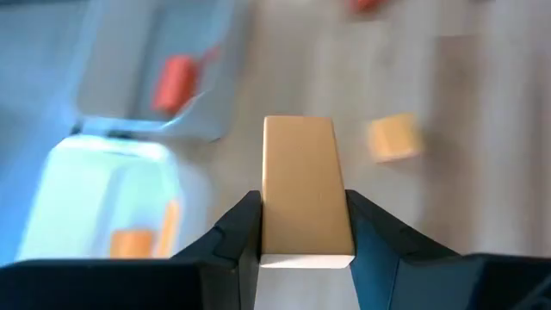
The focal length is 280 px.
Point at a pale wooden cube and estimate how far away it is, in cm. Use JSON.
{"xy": [393, 134], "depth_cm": 21.6}
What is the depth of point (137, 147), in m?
0.24
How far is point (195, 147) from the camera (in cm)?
30.2
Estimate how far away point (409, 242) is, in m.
0.07
